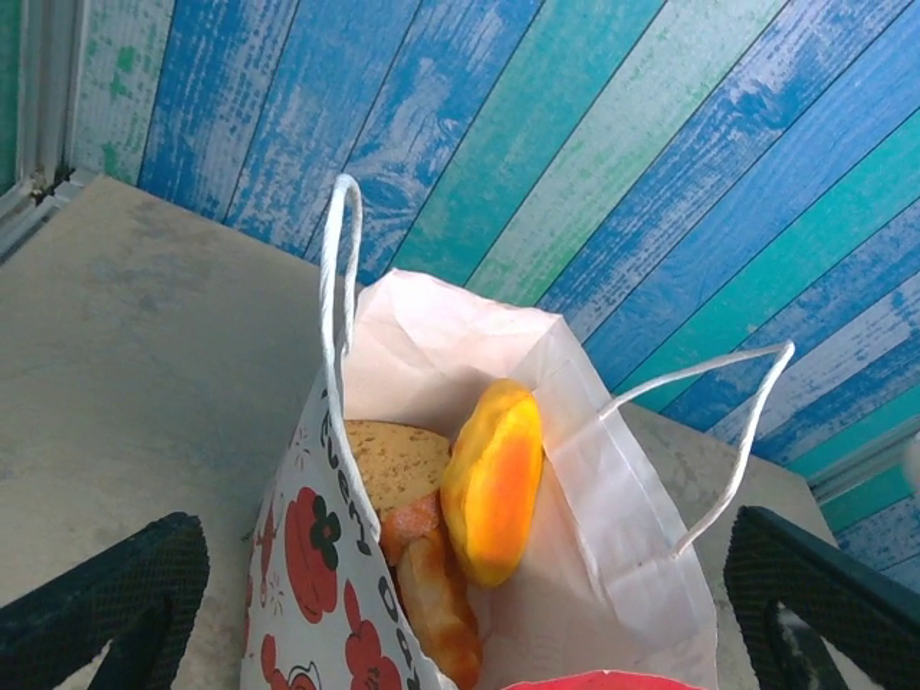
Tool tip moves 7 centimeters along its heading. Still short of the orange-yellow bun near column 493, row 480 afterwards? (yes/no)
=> Yes.
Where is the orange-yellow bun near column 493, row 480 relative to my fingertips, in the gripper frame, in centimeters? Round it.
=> Right by 2 centimeters, down by 13 centimeters, forward by 17 centimeters.
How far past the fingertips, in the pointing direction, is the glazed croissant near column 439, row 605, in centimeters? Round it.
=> 14 centimeters.
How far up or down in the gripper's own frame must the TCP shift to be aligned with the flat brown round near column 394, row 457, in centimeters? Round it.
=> Down by 14 centimeters.
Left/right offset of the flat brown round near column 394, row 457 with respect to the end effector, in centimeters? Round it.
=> Left by 4 centimeters.
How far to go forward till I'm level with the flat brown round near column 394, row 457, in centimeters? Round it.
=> 20 centimeters.
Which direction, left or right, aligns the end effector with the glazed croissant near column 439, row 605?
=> Left.
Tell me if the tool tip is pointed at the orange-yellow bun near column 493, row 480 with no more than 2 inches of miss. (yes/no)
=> No.
